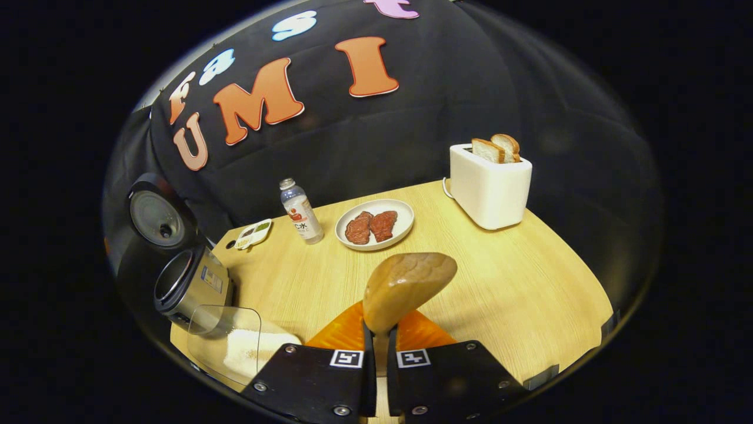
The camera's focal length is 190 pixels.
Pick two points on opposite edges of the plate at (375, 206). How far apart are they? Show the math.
Real size ≈ 18.8 cm
Edges: (336, 234), (413, 215)
Size in the image = sqrt((413 - 336)^2 + (234 - 215)^2) = 79 px
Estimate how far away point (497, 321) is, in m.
0.174
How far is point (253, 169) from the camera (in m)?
0.566
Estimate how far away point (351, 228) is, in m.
0.442
